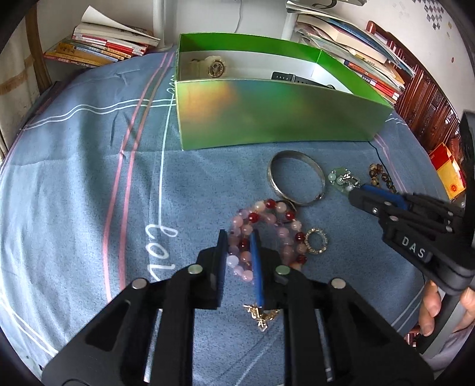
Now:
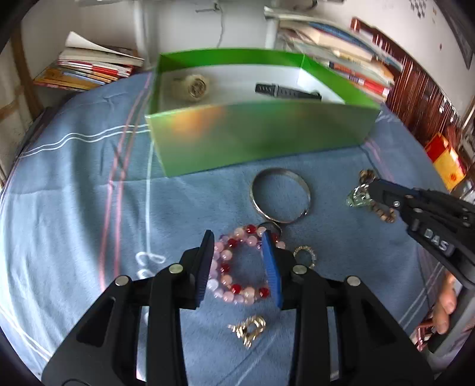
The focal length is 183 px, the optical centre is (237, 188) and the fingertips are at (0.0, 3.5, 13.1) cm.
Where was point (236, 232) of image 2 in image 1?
[256, 206]
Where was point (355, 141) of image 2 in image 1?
[365, 137]
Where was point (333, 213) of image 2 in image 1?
[345, 200]
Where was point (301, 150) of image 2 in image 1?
[315, 138]
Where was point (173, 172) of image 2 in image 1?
[190, 145]
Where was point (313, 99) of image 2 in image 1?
[327, 88]
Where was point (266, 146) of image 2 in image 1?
[282, 130]
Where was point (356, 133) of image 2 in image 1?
[366, 129]
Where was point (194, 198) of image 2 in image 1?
[211, 172]
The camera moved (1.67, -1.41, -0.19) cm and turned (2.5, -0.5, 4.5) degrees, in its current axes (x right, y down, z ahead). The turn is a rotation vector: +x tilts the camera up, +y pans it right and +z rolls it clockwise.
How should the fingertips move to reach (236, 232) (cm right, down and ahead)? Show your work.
Same point in image 1: (256, 206)
Lens distortion: small
Corrected for the turn = (256, 206) rotated by (-2.5, 0.5, -4.5) degrees = (259, 212)
Parallax in x = 259 - 236 = 23 px
Pixels from centre = 259 - 237 = 22 px
Depth = (focal length * move right - pixels from centre * move ahead) / parallax = (183 * 1.67 - 22 * (-0.19)) / 23 = (305.61 - (-4.18)) / 23 = 309.79 / 23 = 13.5 cm
Right of the camera = (x - centre x) * depth / focal length = (236 - 237) * 13.5 / 183 = -0.1 cm
Down from the camera = (y - centre y) * depth / focal length = (232 - 188) * 13.5 / 183 = 3.2 cm
Offset = (right, down, depth) - fingertips = (-0.1, 3.2, 13.5) - (0.0, 3.5, 13.1) = (-0.1, -0.3, 0.4) cm
Between the fingers? yes
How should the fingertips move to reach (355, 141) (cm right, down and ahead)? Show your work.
Same point in image 1: (365, 137)
Lens distortion: too large to triangulate
Depth ~ 21.8 cm
Right of the camera ~ 17.0 cm
Down from the camera ~ -6.8 cm
Offset = (right, down, depth) - fingertips = (17.0, -6.8, 21.8) - (0.0, 3.5, 13.1) = (17.0, -10.3, 8.7) cm
Between the fingers? no
